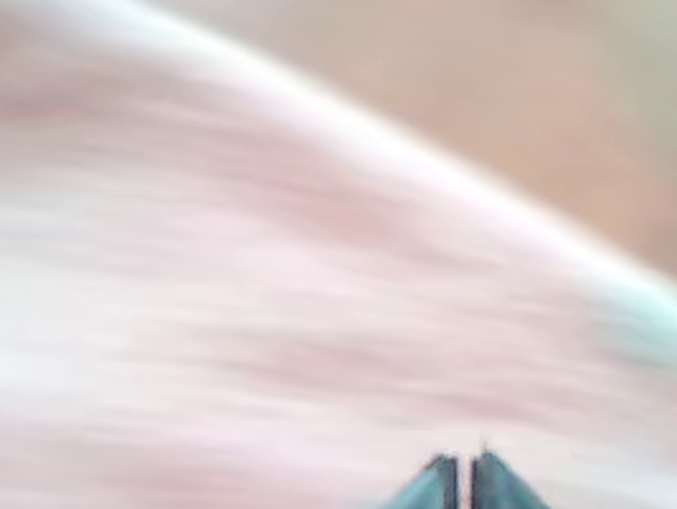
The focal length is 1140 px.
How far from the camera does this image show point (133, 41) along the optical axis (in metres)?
0.204

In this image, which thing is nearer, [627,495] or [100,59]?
[627,495]

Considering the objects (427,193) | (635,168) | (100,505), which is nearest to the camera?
(100,505)

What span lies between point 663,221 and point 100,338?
0.362 ft

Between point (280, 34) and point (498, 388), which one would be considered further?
point (280, 34)

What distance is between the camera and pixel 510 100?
23.4 centimetres

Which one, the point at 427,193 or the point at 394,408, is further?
the point at 427,193

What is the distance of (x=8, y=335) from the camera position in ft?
0.564

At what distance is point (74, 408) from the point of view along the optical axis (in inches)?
6.54

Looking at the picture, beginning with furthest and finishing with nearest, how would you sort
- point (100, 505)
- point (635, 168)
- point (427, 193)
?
point (635, 168) → point (427, 193) → point (100, 505)

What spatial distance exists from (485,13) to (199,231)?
9.7cm

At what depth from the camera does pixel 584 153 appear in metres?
0.228

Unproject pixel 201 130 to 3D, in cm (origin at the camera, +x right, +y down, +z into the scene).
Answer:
(-2.3, -2.1, 19.5)

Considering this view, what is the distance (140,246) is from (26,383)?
0.028 meters

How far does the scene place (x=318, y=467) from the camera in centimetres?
16.4

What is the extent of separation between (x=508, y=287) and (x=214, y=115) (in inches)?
2.31

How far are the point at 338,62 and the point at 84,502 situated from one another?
0.364 ft

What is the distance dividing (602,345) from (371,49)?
0.091m

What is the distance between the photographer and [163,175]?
19.0cm

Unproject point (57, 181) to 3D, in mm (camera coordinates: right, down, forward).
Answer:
(-45, -12, 189)

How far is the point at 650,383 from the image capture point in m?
0.172

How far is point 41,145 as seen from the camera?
0.632 feet

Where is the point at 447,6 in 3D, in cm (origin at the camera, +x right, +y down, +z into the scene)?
(2.4, -5.4, 24.9)
